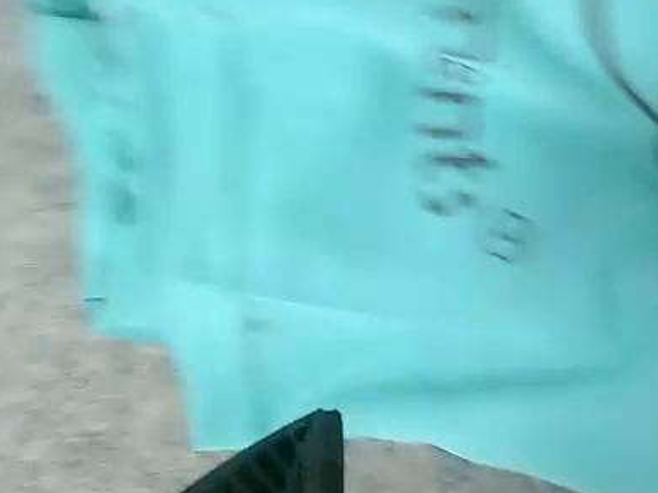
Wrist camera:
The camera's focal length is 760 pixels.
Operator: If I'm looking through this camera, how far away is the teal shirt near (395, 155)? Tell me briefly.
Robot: The camera is 20.5 cm from the teal shirt near (395, 155).
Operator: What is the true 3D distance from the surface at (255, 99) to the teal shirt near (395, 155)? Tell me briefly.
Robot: ~3.9 cm
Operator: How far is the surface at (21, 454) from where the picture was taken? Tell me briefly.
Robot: Somewhere near 23.6 cm.
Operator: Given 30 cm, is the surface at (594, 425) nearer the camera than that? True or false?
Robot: true
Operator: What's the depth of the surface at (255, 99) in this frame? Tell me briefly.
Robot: 20.4 cm or so.
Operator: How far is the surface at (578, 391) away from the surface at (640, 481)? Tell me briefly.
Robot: Roughly 3.8 cm in a straight line.
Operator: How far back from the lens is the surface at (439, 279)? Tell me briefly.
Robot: Estimated at 21.4 cm.
